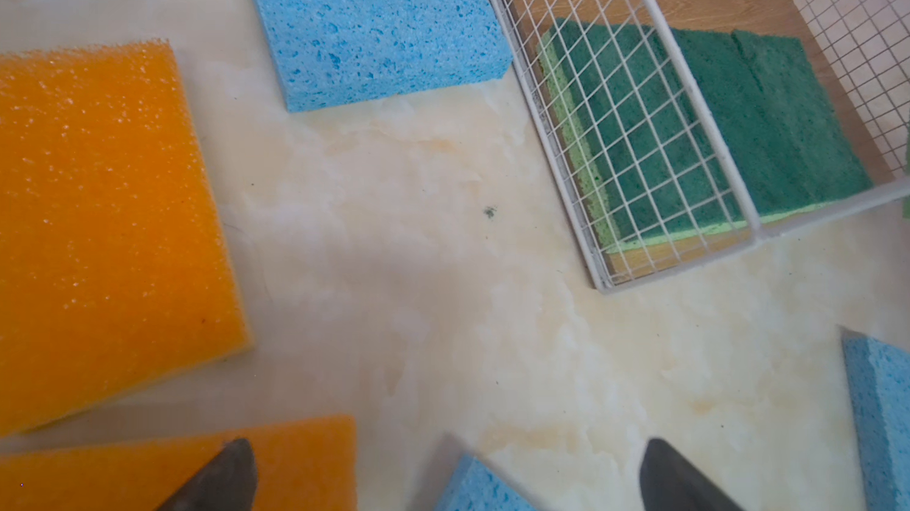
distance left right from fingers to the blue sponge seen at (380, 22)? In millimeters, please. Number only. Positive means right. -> -28
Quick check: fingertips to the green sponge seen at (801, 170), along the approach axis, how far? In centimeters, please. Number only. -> 16.6
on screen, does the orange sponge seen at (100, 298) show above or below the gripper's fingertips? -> above
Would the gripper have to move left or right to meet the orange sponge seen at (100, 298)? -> left
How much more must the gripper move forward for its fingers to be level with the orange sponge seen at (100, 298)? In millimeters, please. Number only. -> 44
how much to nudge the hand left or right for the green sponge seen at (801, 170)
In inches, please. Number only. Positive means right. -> +8.5
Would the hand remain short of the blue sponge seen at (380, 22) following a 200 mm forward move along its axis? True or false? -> false
